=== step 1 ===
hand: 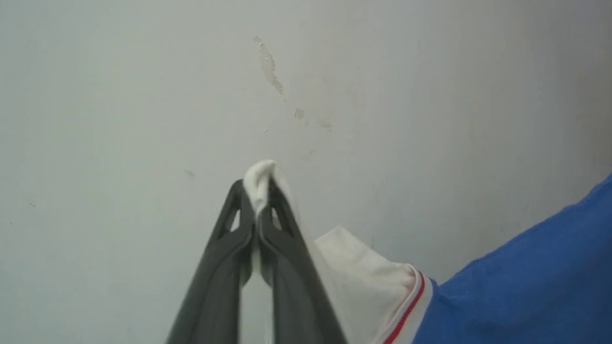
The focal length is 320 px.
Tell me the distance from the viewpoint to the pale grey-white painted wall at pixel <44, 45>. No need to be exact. 28 cm
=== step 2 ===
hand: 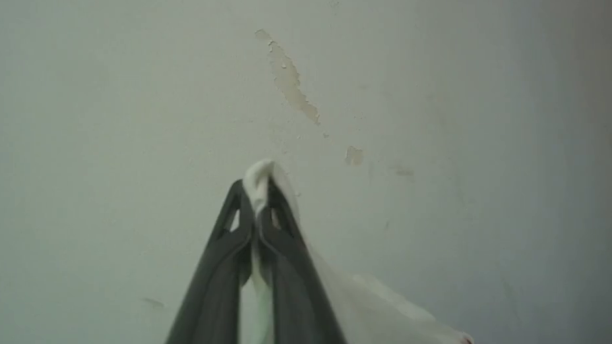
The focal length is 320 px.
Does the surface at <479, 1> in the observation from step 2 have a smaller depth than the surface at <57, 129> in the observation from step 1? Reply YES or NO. NO
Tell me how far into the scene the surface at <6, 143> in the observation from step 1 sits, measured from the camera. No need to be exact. 28 cm
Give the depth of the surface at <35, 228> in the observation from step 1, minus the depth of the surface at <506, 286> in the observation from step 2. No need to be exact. -7 cm
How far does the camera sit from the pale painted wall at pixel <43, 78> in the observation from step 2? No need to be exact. 27 cm
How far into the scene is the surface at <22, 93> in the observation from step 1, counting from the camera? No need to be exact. 28 cm
